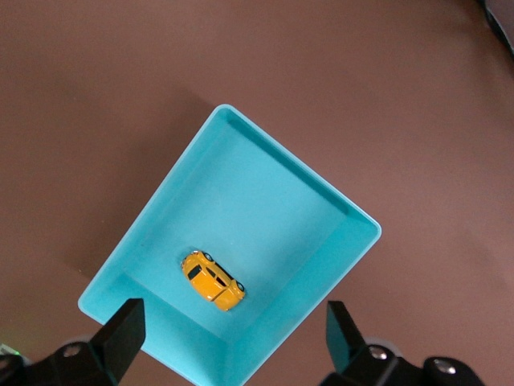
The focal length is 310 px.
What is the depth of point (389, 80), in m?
0.43
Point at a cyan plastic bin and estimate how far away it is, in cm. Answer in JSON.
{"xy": [238, 199], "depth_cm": 46.4}
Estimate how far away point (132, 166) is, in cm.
45.4
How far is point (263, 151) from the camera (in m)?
0.45
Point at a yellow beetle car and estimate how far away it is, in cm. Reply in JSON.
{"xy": [207, 277], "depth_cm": 45.9}
